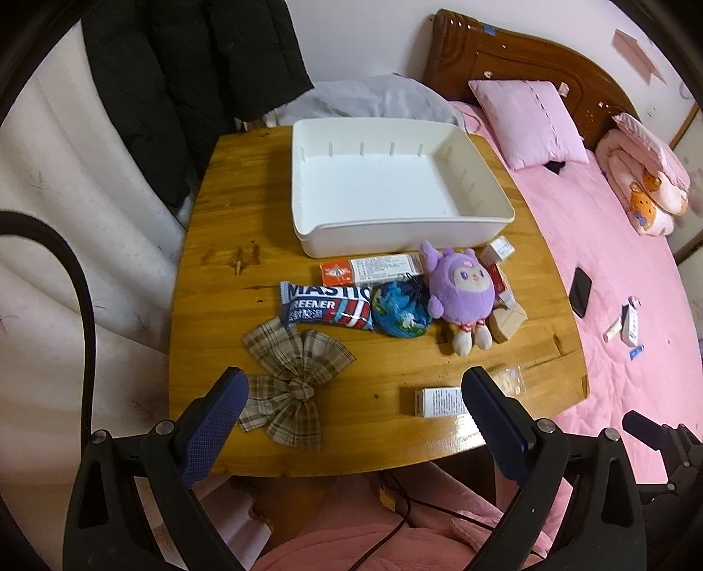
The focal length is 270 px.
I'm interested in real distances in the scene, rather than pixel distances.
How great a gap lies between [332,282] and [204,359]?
167mm

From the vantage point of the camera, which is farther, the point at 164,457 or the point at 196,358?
the point at 196,358

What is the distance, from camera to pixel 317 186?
0.361 m

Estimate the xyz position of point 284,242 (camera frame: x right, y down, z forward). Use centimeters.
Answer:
(-8.3, -6.5, 33.0)

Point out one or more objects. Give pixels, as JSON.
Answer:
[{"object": "plaid bow", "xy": [295, 374]}, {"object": "purple plush", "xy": [459, 297]}, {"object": "blue pouch", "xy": [400, 312]}, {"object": "wooden table", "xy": [211, 272]}, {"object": "pillow", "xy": [530, 123]}, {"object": "empty white bin", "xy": [396, 185]}]

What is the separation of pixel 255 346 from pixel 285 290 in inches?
2.69

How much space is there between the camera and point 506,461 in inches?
2.55

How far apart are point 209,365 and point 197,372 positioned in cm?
1.7

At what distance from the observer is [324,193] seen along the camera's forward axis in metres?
0.356

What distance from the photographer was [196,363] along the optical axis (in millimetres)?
260

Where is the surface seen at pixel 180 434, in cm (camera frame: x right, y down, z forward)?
(-5.3, 4.3, 6.3)

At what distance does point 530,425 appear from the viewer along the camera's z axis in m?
0.065

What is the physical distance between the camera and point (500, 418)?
0.074 meters

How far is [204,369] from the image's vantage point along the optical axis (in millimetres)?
258

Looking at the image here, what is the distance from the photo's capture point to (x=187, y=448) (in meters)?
0.059
